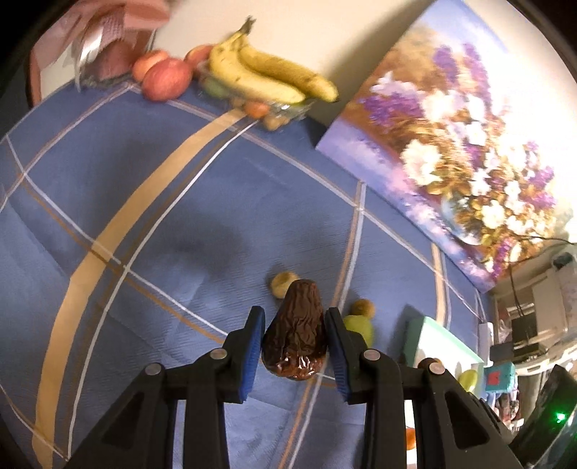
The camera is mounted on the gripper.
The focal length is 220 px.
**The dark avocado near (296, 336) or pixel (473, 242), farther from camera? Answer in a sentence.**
Pixel (473, 242), it's more distant.

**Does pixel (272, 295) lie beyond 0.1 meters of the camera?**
yes

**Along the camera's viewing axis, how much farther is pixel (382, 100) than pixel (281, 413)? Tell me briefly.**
0.078 meters more distance.

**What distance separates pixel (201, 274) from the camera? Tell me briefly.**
Maybe 0.178 meters.

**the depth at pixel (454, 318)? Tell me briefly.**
Around 0.324 meters.

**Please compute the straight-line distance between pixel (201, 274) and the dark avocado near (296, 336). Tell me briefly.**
Estimated: 0.113 meters.

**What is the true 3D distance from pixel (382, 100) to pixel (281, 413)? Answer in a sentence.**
They're about 0.390 meters apart.

